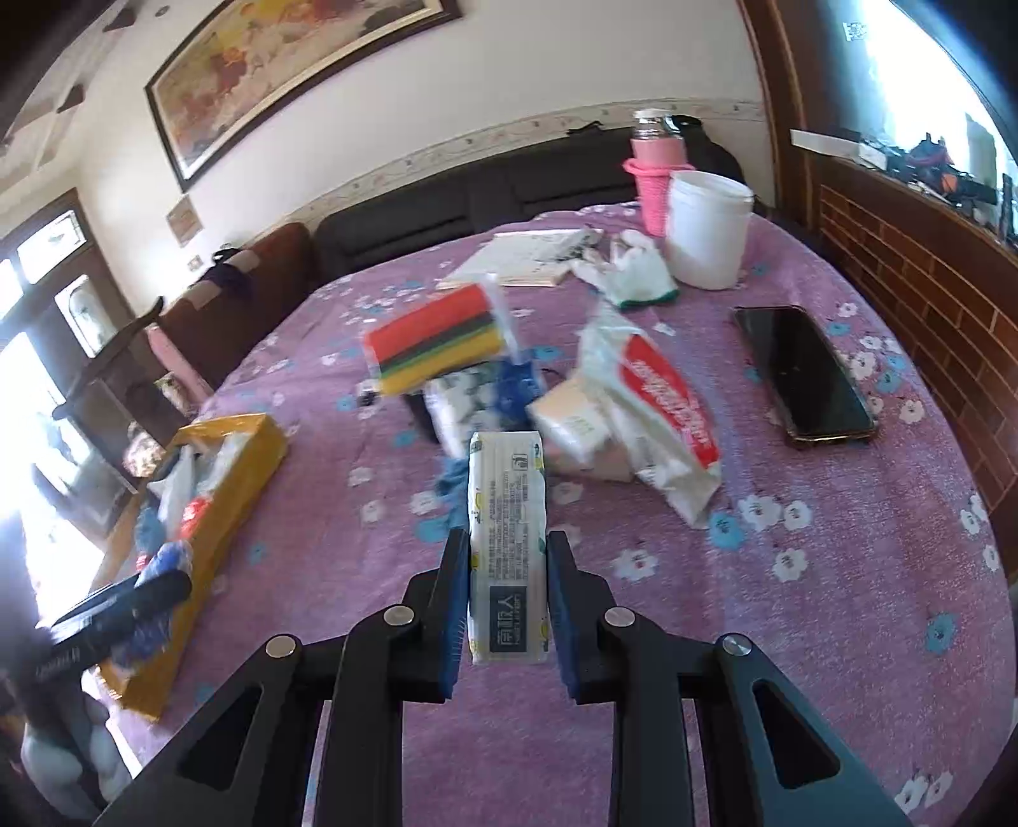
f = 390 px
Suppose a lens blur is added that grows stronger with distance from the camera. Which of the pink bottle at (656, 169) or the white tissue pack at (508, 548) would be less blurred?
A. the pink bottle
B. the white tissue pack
B
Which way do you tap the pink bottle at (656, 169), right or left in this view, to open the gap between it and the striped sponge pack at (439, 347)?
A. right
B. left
A
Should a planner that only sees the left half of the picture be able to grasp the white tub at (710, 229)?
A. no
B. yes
A
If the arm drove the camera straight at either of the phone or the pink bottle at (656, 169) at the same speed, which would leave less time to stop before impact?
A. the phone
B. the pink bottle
A
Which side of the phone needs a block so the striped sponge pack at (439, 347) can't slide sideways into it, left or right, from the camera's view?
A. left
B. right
A
